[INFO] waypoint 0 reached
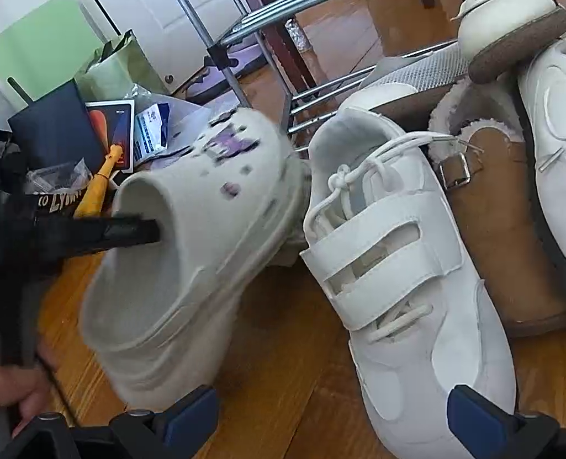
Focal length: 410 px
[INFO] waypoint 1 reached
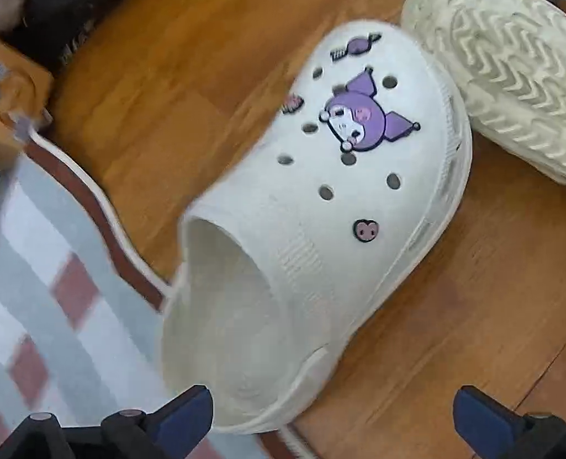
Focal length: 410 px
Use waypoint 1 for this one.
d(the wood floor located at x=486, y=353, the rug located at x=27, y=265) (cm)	44.3
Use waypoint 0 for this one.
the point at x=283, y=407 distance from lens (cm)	29.2
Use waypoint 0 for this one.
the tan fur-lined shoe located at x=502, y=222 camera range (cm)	25.4
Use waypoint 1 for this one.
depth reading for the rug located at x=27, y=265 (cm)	37.9
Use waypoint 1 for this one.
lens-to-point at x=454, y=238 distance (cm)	28.7
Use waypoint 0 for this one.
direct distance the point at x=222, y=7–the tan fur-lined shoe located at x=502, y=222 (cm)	176.9
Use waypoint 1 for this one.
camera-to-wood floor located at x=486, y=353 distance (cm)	25.1
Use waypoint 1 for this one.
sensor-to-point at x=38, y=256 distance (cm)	37.7
